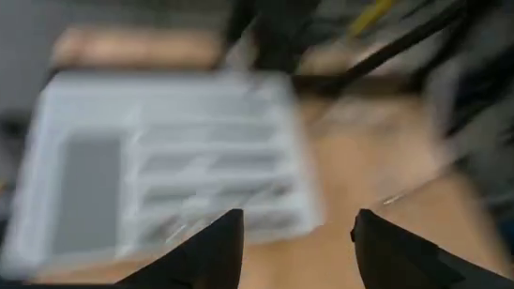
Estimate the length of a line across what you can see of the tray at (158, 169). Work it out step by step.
True span ≈ 43.6 cm
Edges: (19, 178), (303, 135)
Apparent span = √((303 - 19)² + (178 - 135)²) = 287 px
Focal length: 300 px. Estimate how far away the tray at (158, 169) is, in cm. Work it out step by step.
Distance = focal length · true span / apparent span = 300 · 43.6 / 287 = 45.6 cm
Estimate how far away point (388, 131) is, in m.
0.633
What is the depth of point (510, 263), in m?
0.526
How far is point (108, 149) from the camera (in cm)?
47.9
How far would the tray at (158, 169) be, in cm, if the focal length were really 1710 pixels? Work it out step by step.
Distance = focal length · true span / apparent span = 1710 · 43.6 / 287 = 259.8 cm
